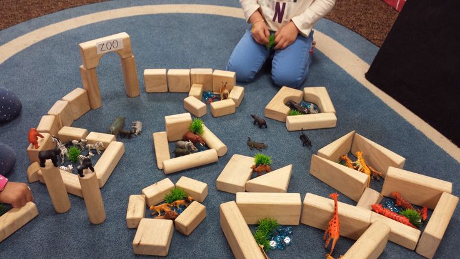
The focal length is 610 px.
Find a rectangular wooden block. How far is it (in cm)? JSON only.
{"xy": [415, 187], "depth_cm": 127.3}
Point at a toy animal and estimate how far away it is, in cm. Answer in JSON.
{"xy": [332, 226], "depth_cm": 117.9}
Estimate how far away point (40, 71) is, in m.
1.700
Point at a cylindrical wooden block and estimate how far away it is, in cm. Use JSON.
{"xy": [190, 161], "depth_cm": 135.5}
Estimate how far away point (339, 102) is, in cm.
161.4
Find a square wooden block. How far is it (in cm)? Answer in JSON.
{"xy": [152, 239], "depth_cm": 117.1}
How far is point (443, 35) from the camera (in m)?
1.529
